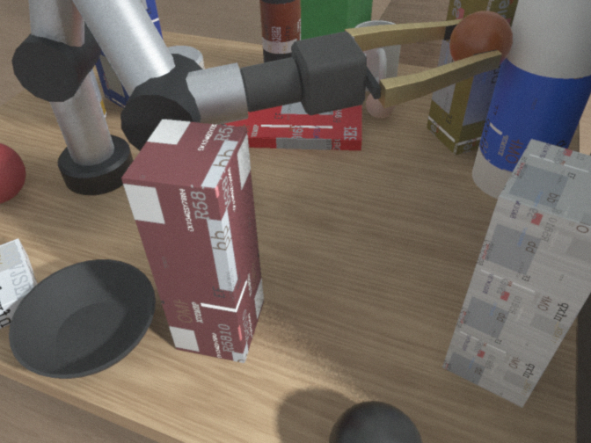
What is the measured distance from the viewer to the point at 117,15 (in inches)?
17.43

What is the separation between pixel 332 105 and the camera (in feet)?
1.614

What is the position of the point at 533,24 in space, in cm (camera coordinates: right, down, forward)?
(21.3, -17.7, 48.5)

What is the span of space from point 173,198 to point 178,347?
188 millimetres

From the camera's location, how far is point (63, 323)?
1.615 feet

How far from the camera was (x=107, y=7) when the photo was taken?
44.1cm

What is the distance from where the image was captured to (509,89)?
21.07 inches

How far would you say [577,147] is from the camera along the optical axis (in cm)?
67.9

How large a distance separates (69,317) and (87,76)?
0.851 feet

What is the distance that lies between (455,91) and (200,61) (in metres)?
0.390

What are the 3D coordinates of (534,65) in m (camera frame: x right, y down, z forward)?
(0.221, -0.145, 0.502)

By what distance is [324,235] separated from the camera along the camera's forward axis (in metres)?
0.576

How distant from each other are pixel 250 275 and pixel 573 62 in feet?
1.141

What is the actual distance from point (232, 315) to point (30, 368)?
0.575 ft

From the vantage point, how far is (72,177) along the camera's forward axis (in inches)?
24.07

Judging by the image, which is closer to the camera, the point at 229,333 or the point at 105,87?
the point at 229,333

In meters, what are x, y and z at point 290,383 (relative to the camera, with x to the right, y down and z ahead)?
(-0.005, 0.139, 0.450)

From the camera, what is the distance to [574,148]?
2.224 ft

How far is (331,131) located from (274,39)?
0.650 ft
